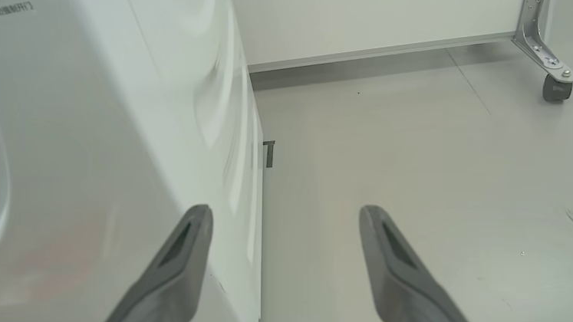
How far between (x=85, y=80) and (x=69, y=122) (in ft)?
0.10

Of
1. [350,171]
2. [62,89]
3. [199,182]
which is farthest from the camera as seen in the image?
[350,171]

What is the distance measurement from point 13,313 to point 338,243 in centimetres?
43.8

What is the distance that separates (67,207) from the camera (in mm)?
255

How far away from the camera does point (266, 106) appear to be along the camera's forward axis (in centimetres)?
99.6

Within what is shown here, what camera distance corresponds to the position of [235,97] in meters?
0.55

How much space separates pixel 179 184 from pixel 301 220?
0.41 m

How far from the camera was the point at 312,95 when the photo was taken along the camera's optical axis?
1.00 meters

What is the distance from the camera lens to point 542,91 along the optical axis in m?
0.84

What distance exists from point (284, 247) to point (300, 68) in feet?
2.22

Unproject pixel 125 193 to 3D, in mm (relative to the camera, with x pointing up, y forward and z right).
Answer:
(-22, 251, -111)

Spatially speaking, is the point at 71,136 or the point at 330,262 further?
the point at 330,262

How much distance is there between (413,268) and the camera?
0.09m

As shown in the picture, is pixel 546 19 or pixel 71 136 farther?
pixel 546 19

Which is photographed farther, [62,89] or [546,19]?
[546,19]

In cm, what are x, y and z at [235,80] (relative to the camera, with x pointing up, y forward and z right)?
(12.2, 58.9, -8.1)

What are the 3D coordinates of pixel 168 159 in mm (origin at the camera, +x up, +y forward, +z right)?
(1, 253, -81)

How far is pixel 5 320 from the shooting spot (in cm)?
35.1

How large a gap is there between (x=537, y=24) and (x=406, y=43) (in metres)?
0.29

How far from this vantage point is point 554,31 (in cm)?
107.8

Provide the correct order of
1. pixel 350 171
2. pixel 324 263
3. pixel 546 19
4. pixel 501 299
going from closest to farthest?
pixel 501 299 → pixel 324 263 → pixel 350 171 → pixel 546 19

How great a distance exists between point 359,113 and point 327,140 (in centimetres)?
12.4

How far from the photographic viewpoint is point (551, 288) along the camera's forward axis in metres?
0.49
